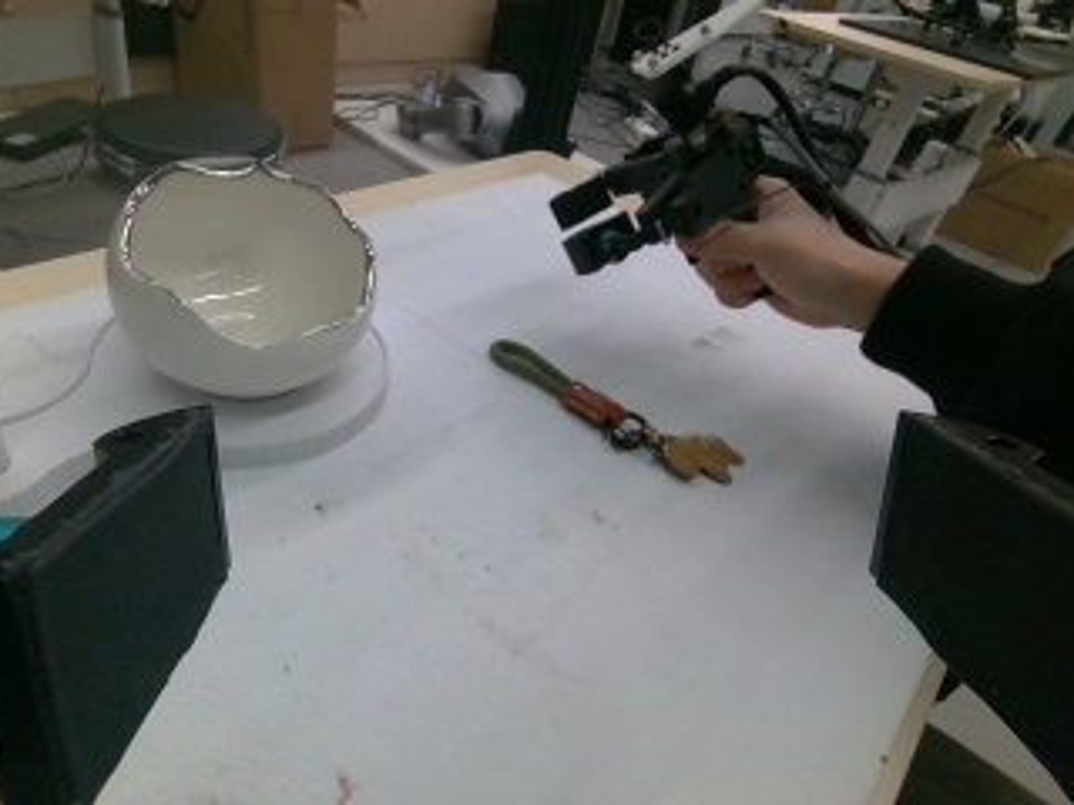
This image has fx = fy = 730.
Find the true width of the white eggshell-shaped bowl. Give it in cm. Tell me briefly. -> The estimated width of the white eggshell-shaped bowl is 13 centimetres.
